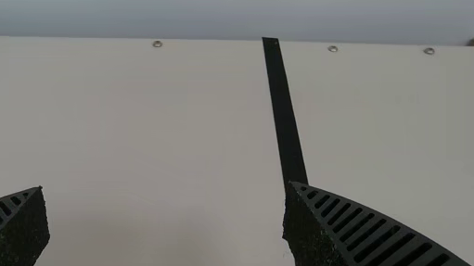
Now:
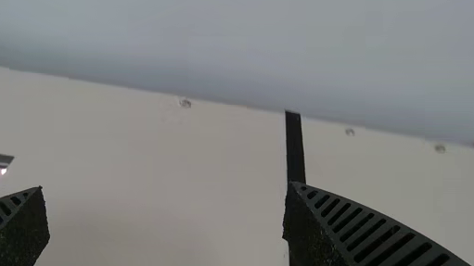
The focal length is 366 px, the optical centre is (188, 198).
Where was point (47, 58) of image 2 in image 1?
[7, 21]
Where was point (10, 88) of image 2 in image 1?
out of view
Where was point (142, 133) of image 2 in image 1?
[115, 79]
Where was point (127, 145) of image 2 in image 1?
[101, 93]
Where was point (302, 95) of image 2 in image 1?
[279, 20]
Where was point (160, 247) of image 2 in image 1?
[147, 184]
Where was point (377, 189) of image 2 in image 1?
[368, 99]
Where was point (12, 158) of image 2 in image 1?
out of view
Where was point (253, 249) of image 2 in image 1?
[244, 174]
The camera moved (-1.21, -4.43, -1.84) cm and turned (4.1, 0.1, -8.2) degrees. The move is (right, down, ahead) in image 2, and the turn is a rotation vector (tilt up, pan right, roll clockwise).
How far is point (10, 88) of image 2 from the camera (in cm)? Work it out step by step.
In image 1: out of view, so can't triangulate
Depth: about 56.1 cm
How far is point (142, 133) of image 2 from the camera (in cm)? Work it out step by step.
In image 1: (115, 79)
Lens distortion: small
Corrected for the turn = (115, 79) rotated by (-4.1, -0.1, 8.2) degrees = (131, 98)
Shift in y = 98 - 133 = -35 px
Pixels from centre = 98 - 198 = -100 px
Depth = (focal length * move down - pixels from centre * move ahead) / shift = (366 * (-4.43) - (-100) * (-1.84)) / (-35) = (-1621.38 - 184) / (-35) = -1805.38 / (-35) = 51.6 cm
